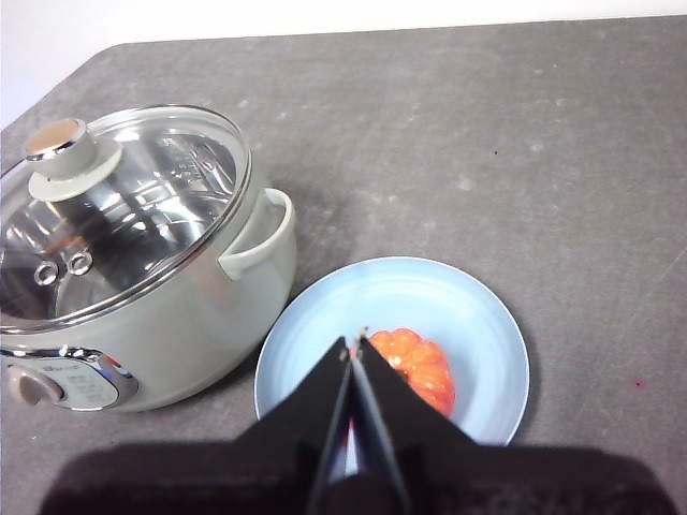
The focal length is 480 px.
Prompt: Measure the straight-line distance from the surface at (403, 256) to the surface at (412, 407).
Response: Around 0.360 metres.

Prompt: Which is closer to where the photo was taken from, the surface at (412, 407) or the surface at (42, 255)?
Response: The surface at (412, 407).

Prompt: If I'm looking through this camera, how far away is the surface at (403, 256)?
Response: Around 0.448 metres.

Prompt: Distance from camera to the surface at (452, 69): does it exceed 1.3 metres? Reply YES or NO.
Response: NO.

